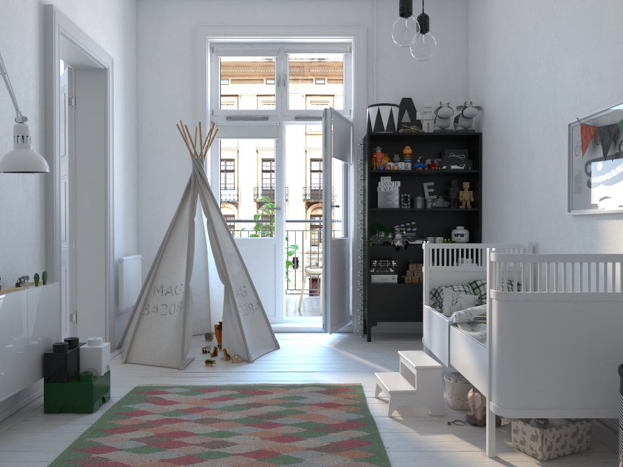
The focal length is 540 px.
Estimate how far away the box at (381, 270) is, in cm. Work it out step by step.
Edges: (369, 270), (396, 270)
Physical size ≈ 22.2 cm
Size in the image = 396 − 369 = 27 px
Depth = focal length × physical size / size in the image = 540 × 22.2 / 27 = 444.0 cm
